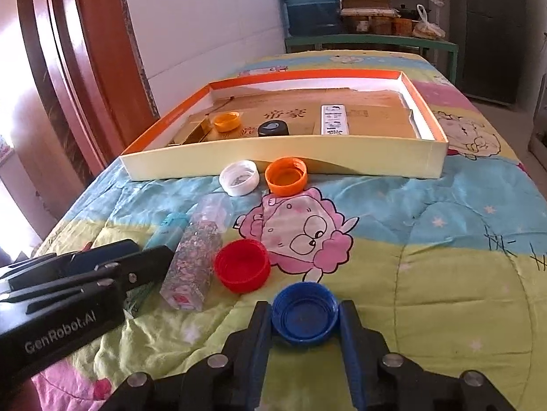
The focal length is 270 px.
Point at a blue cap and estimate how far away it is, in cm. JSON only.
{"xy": [305, 319], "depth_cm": 12.3}
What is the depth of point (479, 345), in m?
0.11
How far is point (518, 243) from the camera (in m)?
0.14
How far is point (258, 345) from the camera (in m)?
0.09
